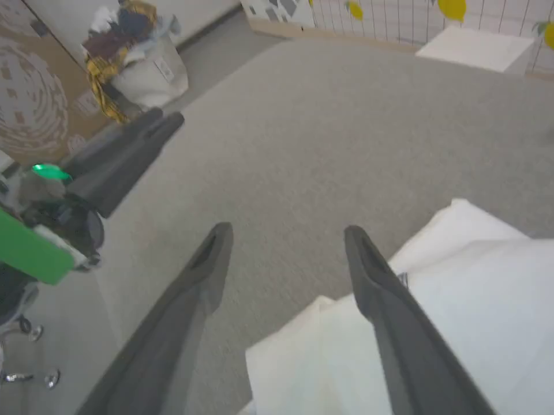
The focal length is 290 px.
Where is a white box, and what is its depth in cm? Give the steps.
Pixel: (496, 52)
Endpoints: (429, 41), (529, 57)
Apparent size = √((529 - 429)² + (57 - 41)²) = 101 px
Physical size ≈ 22.9 cm
Depth = focal length × physical size / apparent size = 290 × 22.9 / 101 = 65.8 cm
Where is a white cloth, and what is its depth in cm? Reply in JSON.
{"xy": [532, 303], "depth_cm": 16.1}
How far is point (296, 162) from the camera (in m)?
0.299
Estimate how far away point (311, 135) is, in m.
0.319
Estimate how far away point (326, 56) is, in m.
0.434
